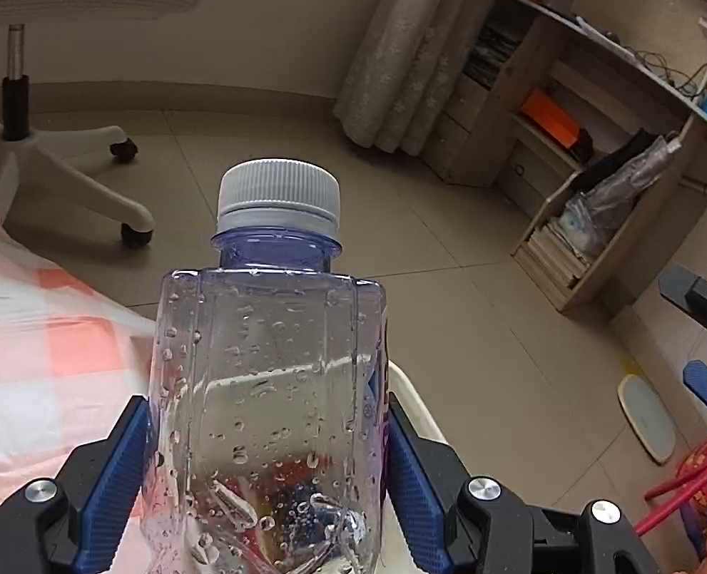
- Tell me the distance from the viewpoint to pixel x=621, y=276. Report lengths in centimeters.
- 133.3 cm.
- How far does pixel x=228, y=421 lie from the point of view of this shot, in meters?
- 0.090 m.
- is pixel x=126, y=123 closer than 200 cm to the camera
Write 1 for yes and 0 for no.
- 1
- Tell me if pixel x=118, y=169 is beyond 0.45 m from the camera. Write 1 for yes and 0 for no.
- 1
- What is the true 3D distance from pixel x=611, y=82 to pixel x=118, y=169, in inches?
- 60.1 in.
